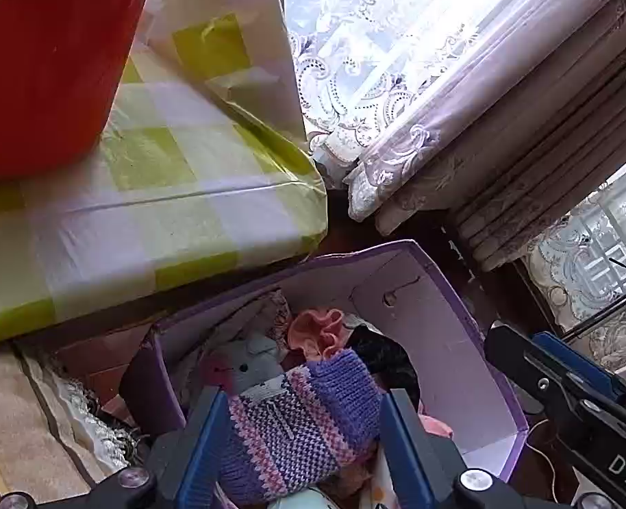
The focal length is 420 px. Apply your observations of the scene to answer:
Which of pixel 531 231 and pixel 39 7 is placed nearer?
pixel 39 7

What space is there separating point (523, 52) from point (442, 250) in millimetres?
1000

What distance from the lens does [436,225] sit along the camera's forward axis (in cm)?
178.4

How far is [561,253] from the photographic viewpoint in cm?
172.5

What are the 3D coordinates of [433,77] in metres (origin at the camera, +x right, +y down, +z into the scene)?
(0.356, -0.524, 1.134)

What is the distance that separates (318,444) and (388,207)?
3.636 ft

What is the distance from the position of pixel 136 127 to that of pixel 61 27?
0.427ft

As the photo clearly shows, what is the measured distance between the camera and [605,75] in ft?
3.945

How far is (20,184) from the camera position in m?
0.193

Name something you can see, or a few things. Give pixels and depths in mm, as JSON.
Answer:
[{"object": "purple cardboard box", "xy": [446, 355], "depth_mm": 437}]

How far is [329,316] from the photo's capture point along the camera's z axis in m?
0.340

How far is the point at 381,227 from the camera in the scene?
1.350 meters

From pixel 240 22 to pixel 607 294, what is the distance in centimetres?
189.3

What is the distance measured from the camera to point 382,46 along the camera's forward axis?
1017 millimetres

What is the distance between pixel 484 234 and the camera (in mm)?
1690

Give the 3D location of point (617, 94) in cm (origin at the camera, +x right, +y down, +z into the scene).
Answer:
(112.2, -61.2, 118.1)

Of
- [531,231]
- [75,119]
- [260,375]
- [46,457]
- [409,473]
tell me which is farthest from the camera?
[531,231]

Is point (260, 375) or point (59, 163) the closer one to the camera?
point (59, 163)
